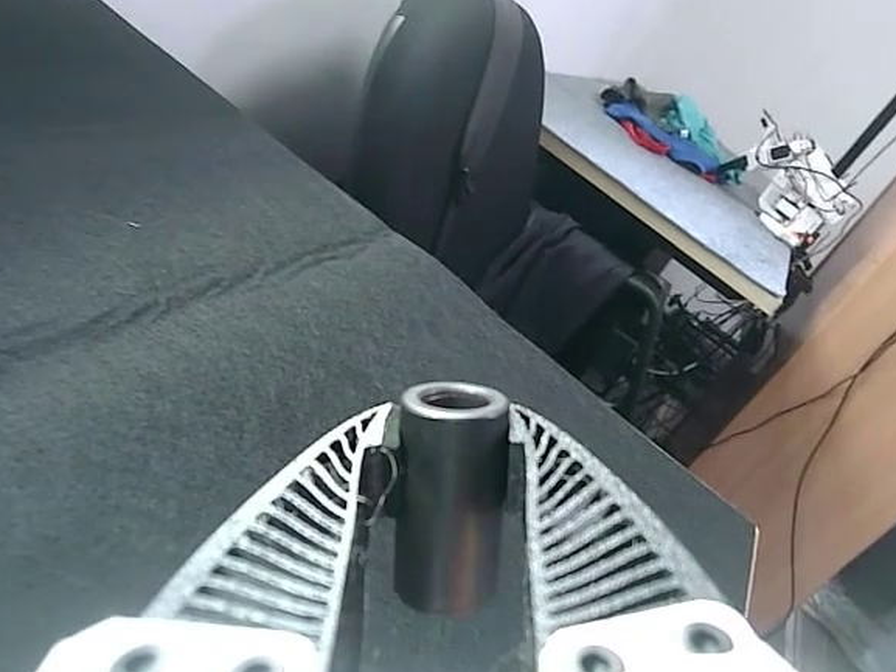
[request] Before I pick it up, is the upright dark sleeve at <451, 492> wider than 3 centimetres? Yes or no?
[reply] No.
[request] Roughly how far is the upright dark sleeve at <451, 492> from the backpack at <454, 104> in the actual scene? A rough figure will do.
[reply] 53 centimetres.
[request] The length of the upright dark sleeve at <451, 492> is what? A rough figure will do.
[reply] 4 centimetres.
